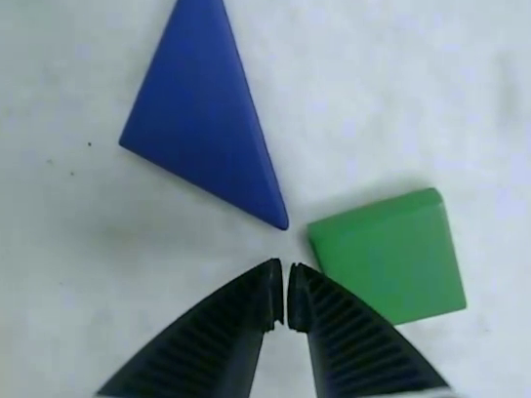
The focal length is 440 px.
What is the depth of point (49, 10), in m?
0.10
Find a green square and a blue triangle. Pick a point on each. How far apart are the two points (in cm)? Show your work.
Green square: pixel (390, 258), depth ~ 11.6 cm
Blue triangle: pixel (201, 118), depth ~ 10.4 cm
Offset in the image plane ~ 5.8 cm
Depth offset = 11.6 - 10.4 = 1.2 cm
Straight-line distance = sqrt(offset in the image plane**2 + depth offset**2) = sqrt(5.8**2 + 1.2**2) = 5.9 cm
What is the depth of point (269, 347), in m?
0.14
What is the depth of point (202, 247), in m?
0.13
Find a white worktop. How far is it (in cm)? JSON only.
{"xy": [489, 69], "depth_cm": 10.4}
